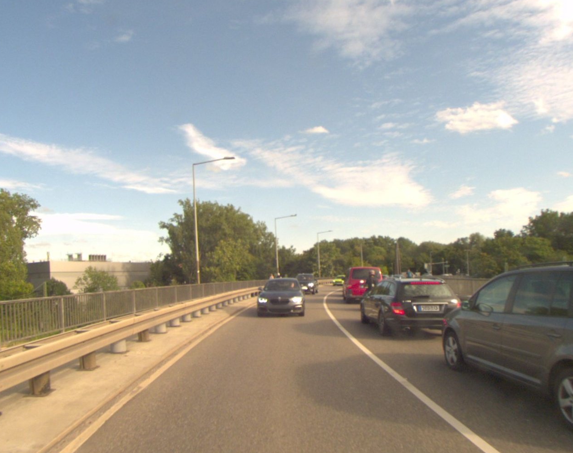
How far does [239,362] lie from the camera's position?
295 inches

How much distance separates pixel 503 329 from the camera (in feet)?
16.9

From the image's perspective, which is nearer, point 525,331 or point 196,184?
point 525,331

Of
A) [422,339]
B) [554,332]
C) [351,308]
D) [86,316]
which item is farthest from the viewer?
[351,308]

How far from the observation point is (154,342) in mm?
9134

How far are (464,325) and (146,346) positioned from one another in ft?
20.1

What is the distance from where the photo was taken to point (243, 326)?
1298cm

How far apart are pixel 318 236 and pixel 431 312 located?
61831 millimetres

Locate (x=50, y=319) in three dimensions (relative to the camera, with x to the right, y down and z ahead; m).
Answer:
(-5.84, 2.23, 9.56)

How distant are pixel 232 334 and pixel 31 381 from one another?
290 inches

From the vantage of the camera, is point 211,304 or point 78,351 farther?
point 211,304

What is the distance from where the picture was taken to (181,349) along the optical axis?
335 inches

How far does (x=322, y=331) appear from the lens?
11824 millimetres

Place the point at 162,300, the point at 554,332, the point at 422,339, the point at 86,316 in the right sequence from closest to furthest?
the point at 554,332 → the point at 422,339 → the point at 86,316 → the point at 162,300

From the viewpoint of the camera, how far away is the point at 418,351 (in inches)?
349

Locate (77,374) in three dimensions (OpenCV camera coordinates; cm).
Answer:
(-316, 219, 577)

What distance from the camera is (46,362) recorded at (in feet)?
14.0

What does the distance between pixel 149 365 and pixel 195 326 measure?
17.1 ft

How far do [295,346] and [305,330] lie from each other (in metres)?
2.79

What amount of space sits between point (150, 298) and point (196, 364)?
10.2 m

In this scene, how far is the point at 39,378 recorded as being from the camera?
4157 mm

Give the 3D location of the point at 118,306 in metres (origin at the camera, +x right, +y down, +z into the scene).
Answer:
(-5.85, 2.71, 13.67)
